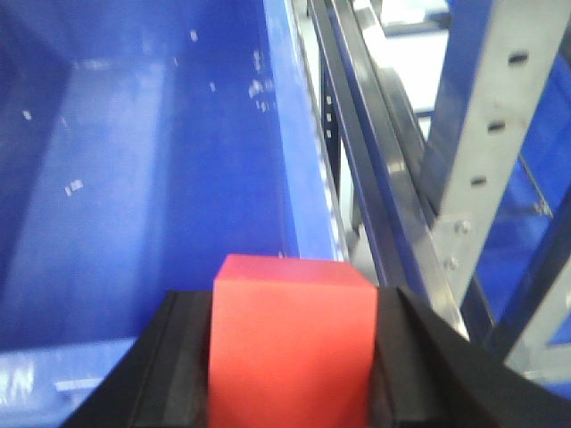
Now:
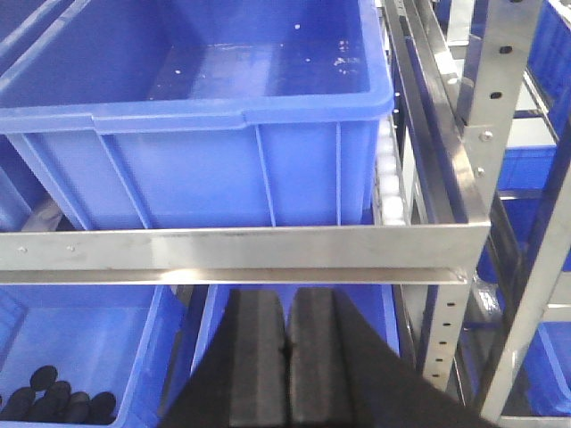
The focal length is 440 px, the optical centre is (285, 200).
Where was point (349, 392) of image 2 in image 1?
on the gripper
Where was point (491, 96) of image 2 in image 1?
[472, 183]
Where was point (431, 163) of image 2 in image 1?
[388, 250]
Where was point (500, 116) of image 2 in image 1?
[482, 205]
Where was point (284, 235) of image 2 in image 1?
out of view
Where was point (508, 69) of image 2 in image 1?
[498, 152]
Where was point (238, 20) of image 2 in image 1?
[109, 30]
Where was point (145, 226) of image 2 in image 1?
out of view
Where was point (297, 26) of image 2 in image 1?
[194, 36]
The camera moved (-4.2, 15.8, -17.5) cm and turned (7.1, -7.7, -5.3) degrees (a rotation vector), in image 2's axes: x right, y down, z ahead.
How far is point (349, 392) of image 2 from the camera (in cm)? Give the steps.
Same point in image 1: it moves with the camera, so can't triangulate
Estimated depth ≈ 7.7 cm
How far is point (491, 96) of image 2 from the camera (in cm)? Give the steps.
Same point in image 1: (472, 183)
Lens distortion: small
With the camera's turn undone = (472, 183) rotated by (-7.1, 7.7, 5.3) degrees = (546, 260)
Disparity in y = 260 - 96 = 164 px
Pixels from centre = 260 - 200 = 60 px
Depth = (focal length × move down - pixels from centre × move ahead) / disparity = (440 × 15.8 - 60 × (-17.5)) / 164 = (6952 - (-1050)) / 164 = 8002 / 164 = 48.8 cm
